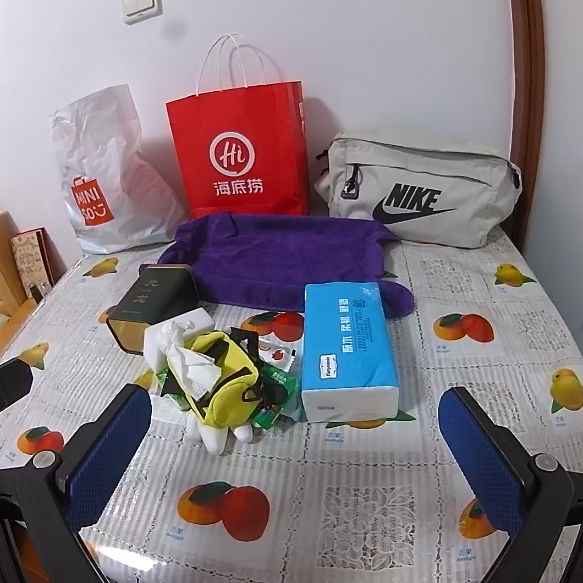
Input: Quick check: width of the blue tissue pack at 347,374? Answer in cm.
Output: Probably around 8.4 centimetres.
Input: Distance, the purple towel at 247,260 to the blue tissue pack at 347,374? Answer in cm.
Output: Roughly 31.9 centimetres.
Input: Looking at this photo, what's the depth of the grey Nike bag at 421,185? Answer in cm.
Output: Maybe 52.3 centimetres.
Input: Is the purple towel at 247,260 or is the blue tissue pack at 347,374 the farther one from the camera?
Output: The purple towel is further.
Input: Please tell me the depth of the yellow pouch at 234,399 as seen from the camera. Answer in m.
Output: The camera is 0.287 metres from the yellow pouch at 234,399.
